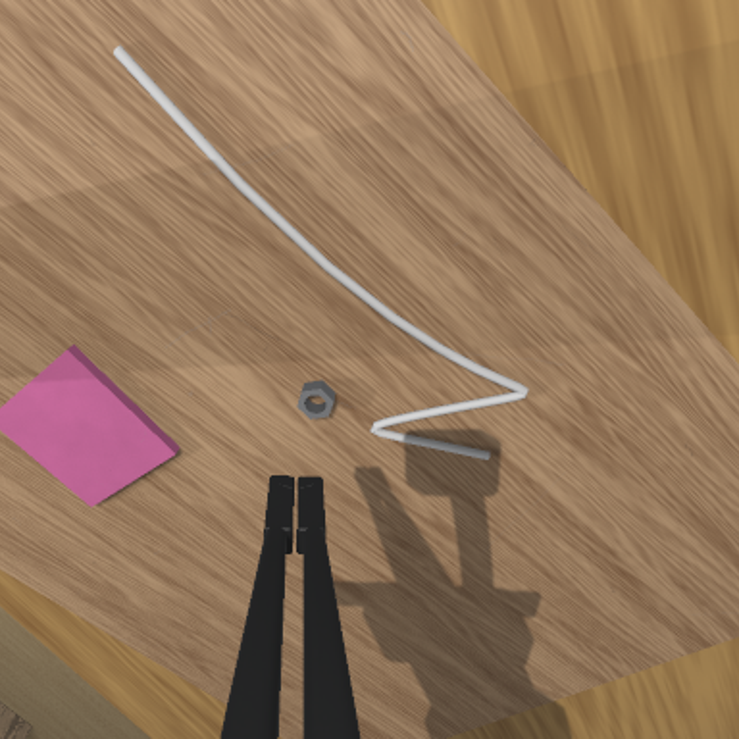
| end effector lateral offset to the tile (centimetres) | 11.8 left |
| side shift to align with the nut (centimetres) | 1.0 right |
| gripper translation to the spot at pixel (283, 187) (centimetres) | 0.6 left, then 6.6 up, then 10.8 forward |
| lateral correction for the spot at pixel (433, 102) (centimetres) | 4.9 right |
| approach-axis distance from fingertips to the spot at pixel (433, 102) (centimetres) | 9.6 |
| the nut distance from lens (centimetres) | 23.2 |
